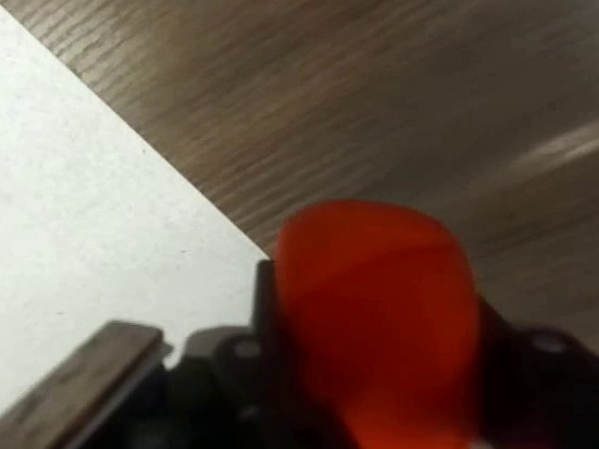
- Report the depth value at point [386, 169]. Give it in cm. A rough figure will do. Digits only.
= 22
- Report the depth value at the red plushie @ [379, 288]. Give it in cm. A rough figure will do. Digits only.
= 14
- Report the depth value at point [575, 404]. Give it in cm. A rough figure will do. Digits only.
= 11
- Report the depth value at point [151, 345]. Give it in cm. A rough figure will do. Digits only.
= 12
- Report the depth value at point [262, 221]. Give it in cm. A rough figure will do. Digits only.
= 23
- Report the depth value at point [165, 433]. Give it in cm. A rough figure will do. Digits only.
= 12
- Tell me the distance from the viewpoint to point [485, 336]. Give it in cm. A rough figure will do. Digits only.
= 15
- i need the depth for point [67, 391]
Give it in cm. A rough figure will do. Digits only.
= 11
